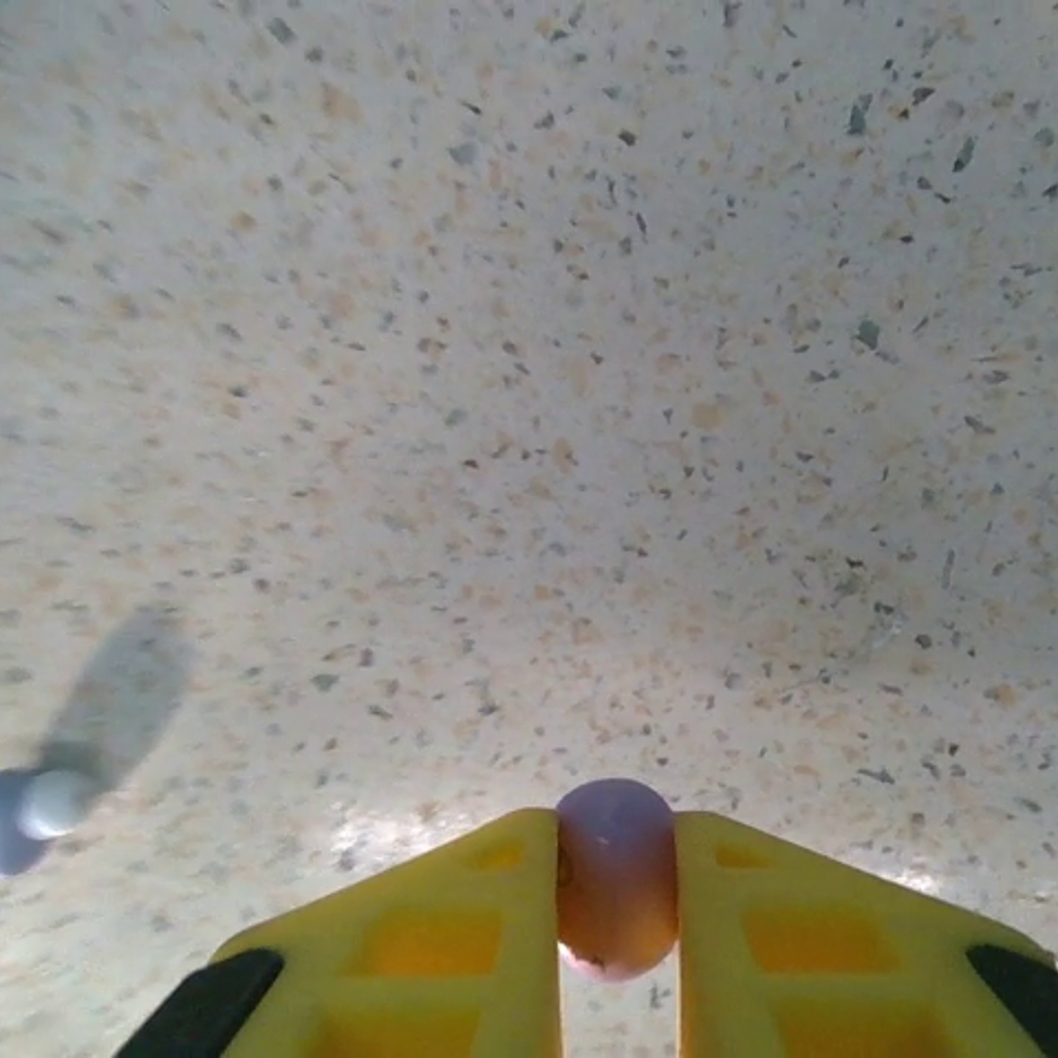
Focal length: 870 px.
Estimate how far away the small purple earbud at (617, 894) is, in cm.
8.8
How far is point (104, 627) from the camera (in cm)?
16.8
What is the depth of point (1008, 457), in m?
0.127
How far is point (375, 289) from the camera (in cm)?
14.7
